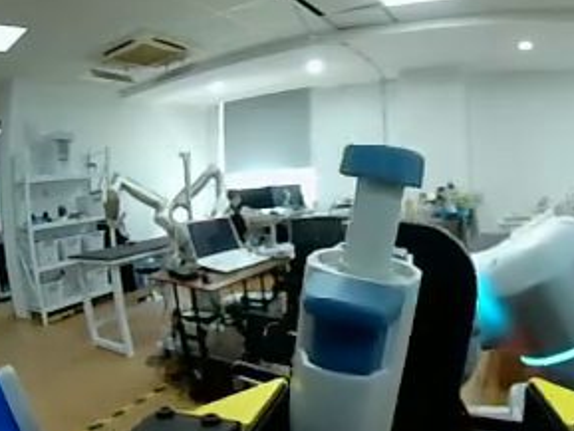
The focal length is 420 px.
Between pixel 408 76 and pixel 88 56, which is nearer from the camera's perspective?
pixel 88 56

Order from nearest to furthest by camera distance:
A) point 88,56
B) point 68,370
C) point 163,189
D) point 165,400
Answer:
point 165,400, point 68,370, point 88,56, point 163,189

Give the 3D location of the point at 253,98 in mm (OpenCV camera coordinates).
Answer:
(-569, -1756, 6254)

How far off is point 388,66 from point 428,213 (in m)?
1.95

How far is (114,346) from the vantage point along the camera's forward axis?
306.1cm

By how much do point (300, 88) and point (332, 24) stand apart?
2200mm

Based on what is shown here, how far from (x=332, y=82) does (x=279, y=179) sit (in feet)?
5.15

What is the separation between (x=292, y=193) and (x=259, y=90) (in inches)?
60.97

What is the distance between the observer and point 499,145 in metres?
4.50

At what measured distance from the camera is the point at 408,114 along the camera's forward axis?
503.0 cm

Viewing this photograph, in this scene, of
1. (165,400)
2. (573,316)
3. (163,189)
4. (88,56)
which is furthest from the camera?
(163,189)

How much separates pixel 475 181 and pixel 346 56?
7.013 ft

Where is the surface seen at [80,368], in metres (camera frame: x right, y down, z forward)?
(-1.618, 1.078, 2.752)

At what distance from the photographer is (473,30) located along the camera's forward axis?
10.913ft

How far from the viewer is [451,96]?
472.7 cm

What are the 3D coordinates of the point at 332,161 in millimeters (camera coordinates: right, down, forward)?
(611, -728, 5701)

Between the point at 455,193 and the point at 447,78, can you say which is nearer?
the point at 455,193

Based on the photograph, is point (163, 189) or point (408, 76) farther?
point (163, 189)

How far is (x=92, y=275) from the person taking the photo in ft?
15.11

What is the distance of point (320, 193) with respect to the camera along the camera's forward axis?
5.82 meters

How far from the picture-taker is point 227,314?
2893mm

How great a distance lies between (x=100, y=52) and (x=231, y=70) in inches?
61.31

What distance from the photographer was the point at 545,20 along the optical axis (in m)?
2.79
